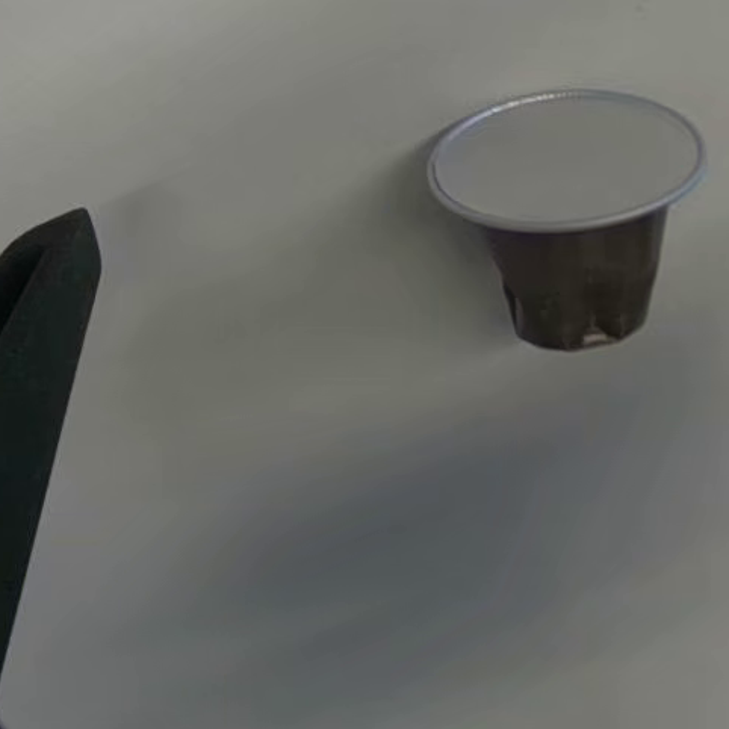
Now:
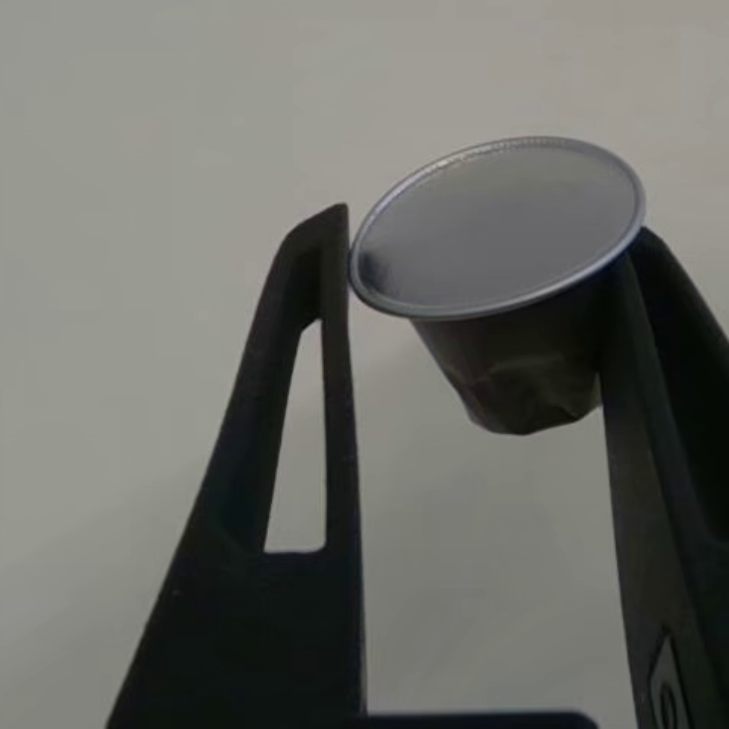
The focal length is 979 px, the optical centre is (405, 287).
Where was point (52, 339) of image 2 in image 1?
out of view
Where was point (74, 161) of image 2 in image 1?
out of view
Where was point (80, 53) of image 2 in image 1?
out of view
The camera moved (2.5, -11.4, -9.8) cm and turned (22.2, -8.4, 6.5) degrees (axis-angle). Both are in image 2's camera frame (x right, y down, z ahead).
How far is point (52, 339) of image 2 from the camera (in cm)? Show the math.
Same point in image 1: out of view, so can't triangulate
Depth ≈ 26.0 cm
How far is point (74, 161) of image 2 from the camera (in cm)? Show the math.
Same point in image 1: out of view, so can't triangulate
Depth ≈ 26.4 cm
